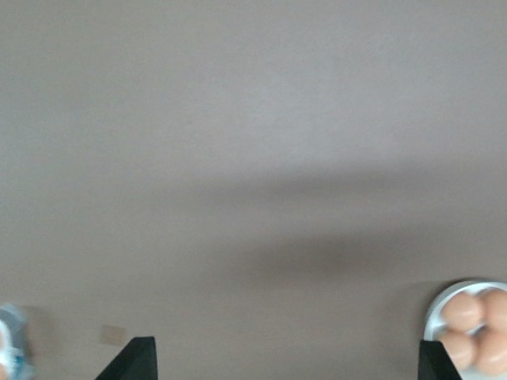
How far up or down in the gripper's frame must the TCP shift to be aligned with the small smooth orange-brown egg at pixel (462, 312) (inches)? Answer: 4.0 in down
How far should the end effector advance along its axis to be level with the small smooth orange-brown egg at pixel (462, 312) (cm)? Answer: 28.1 cm
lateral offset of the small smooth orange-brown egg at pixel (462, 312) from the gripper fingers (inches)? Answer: 6.3 in right
